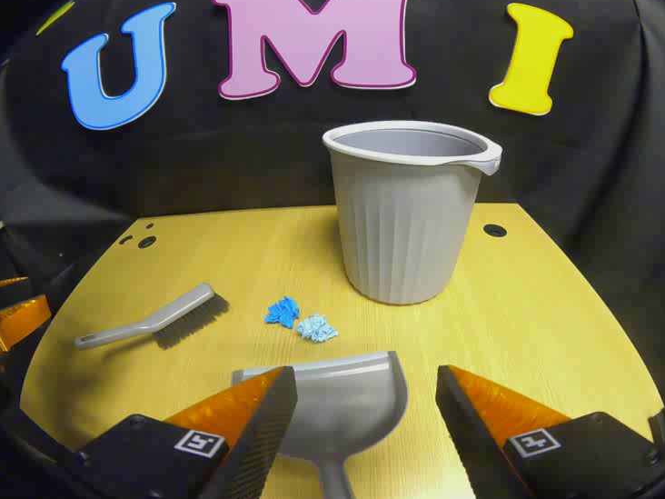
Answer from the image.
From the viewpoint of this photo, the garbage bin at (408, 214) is 32.2 cm away.
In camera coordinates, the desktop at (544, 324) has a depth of 33.9 cm.
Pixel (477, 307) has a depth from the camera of 39.5 cm.
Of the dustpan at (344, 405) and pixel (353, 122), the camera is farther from pixel (353, 122).
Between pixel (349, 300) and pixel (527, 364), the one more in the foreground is pixel (527, 364).
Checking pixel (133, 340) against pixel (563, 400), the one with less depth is pixel (563, 400).
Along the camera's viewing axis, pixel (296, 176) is 65.3 cm out.
